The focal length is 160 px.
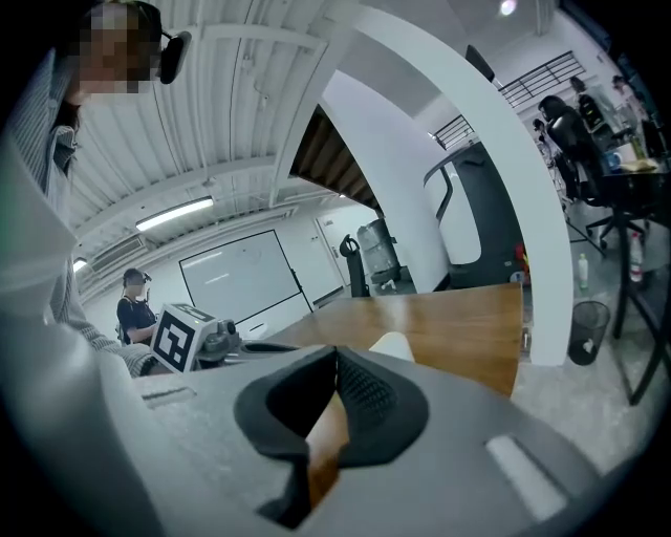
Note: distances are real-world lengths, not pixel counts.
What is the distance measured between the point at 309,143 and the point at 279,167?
0.591m

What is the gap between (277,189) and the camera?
2664mm

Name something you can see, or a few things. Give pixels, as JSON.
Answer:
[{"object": "white pillar", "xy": [529, 189]}]

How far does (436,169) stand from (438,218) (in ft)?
1.367

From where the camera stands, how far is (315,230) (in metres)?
3.988

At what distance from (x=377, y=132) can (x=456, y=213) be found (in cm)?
129.0

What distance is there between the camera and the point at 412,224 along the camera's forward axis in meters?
1.298

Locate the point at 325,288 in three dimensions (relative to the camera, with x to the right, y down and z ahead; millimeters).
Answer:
(-271, 547, 3887)

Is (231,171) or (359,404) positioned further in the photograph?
(231,171)

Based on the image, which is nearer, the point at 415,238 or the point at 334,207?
the point at 415,238

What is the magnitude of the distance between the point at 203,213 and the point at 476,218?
400.4 centimetres

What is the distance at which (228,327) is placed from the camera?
7.15 inches

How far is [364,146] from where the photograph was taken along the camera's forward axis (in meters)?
1.272

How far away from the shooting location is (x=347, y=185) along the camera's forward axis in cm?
288.4

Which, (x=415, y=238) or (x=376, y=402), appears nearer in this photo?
(x=376, y=402)

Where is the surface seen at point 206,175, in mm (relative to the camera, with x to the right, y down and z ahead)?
(-1656, -1160, 1506)

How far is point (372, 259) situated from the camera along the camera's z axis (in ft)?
9.045

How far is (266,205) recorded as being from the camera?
336.3 cm
